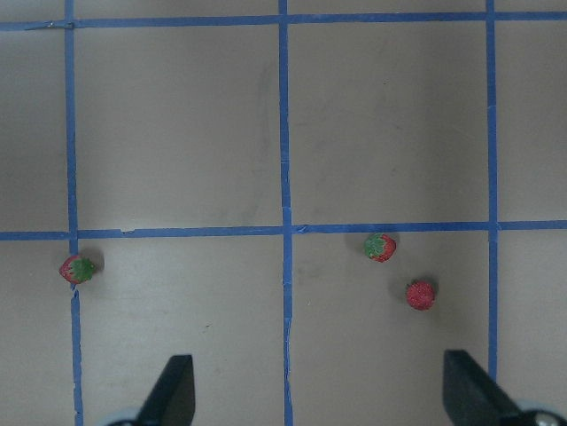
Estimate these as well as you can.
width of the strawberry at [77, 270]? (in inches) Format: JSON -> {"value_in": 1.2}
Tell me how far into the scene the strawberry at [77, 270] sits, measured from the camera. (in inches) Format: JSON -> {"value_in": 17.2}
